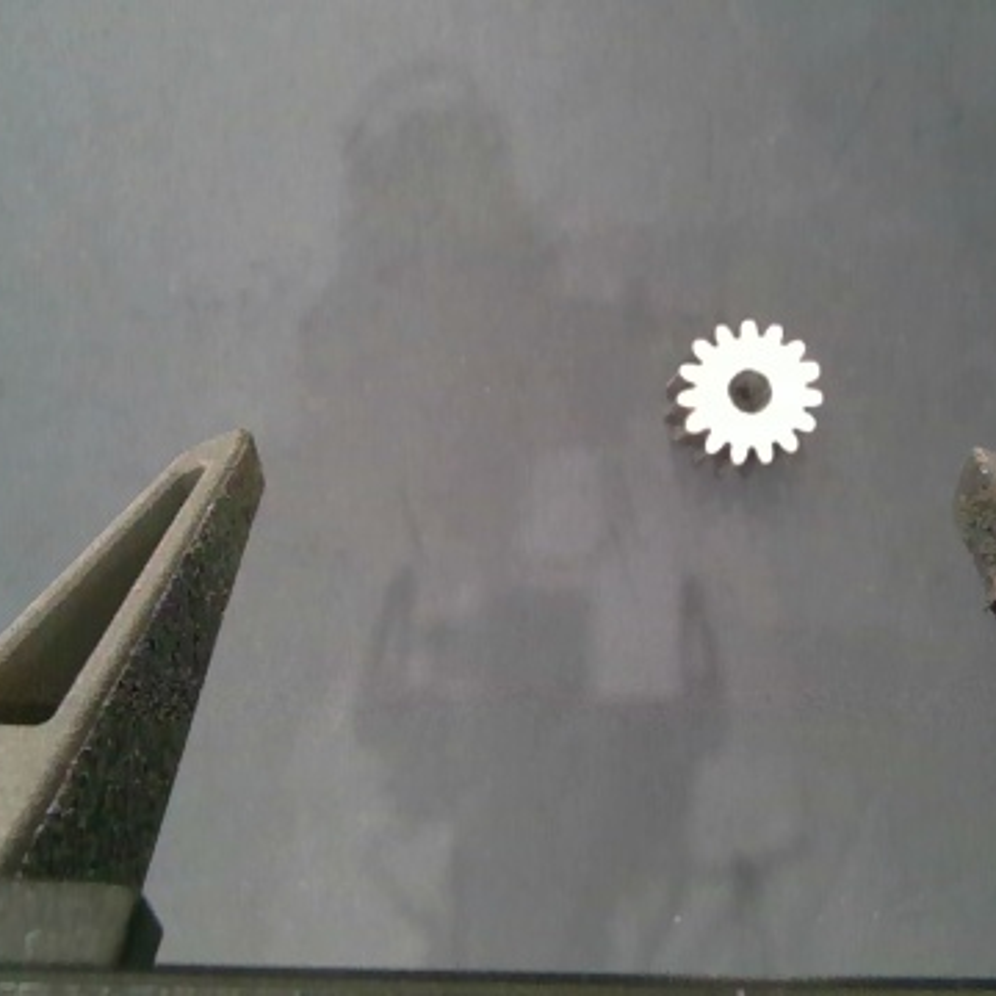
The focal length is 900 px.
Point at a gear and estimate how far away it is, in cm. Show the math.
Location: (745, 397)
Endpoints: (741, 463), (751, 322)
Size in pixels = sqrt((751 - 741)**2 + (463 - 322)**2) = 141 px
True size ~ 4.9 cm
Distance from the camera = focal length * true size / size in pixels = 900 * 4.9 / 141 = 31.3 cm
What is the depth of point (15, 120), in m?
0.343
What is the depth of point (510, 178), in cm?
34.6
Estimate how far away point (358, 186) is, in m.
0.344
